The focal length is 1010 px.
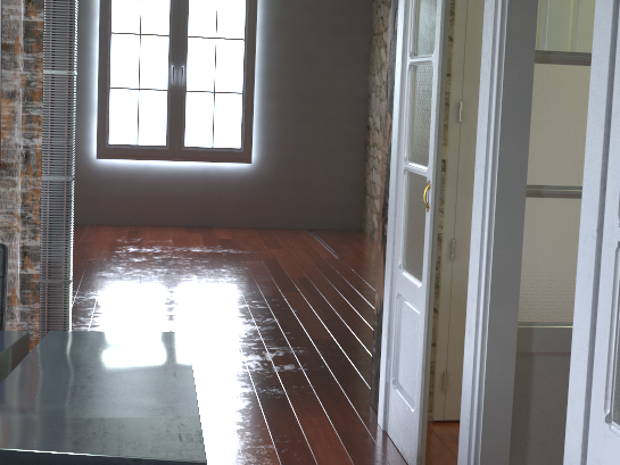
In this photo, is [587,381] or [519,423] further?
[519,423]

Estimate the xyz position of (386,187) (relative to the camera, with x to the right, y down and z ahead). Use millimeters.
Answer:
(344, -206, 4537)

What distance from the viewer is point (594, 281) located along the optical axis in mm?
2364

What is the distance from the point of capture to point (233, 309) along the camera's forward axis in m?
6.67

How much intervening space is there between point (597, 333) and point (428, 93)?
171 centimetres

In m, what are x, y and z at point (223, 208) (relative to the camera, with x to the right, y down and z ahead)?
(-0.91, -0.25, 10.55)

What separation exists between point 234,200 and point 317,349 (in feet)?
16.4

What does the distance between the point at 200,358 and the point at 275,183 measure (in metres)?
5.29

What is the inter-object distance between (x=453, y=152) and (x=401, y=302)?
70 cm

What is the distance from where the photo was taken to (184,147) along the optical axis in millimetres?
10282

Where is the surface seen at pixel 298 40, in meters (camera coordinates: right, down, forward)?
(-0.12, -2.00, 10.42)

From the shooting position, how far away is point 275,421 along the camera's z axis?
14.7 feet

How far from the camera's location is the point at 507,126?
3.10 metres

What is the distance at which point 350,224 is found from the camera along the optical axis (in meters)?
10.8

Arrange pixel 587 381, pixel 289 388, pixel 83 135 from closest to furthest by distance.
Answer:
1. pixel 587 381
2. pixel 289 388
3. pixel 83 135

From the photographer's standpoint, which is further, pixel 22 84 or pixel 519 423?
pixel 22 84

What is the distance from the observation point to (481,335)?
319 cm

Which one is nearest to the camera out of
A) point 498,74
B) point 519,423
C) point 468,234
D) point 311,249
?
point 498,74

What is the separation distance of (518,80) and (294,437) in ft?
6.35

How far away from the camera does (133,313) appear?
21.2ft

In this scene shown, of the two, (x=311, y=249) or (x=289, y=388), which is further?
(x=311, y=249)

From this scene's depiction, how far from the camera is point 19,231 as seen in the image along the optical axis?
3837mm

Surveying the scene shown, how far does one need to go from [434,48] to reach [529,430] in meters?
1.45
